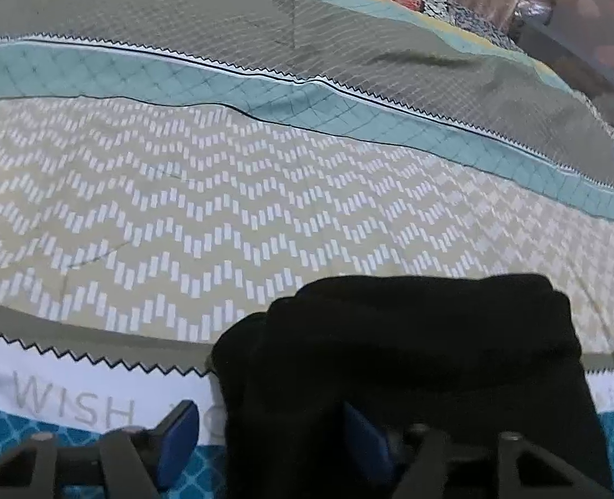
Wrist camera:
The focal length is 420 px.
Prompt: The spot at pixel <20, 328> and the bed at pixel <209, 207>: distance?
Response: Approximately 0.158 m

Prompt: Calculate the distance from the spot at pixel <323, 149> to the spot at pixel <20, 236>.
Response: Approximately 0.284 m

Prompt: From this vantage point, how far off is the spot at pixel <62, 435>?
Response: Approximately 0.154 m

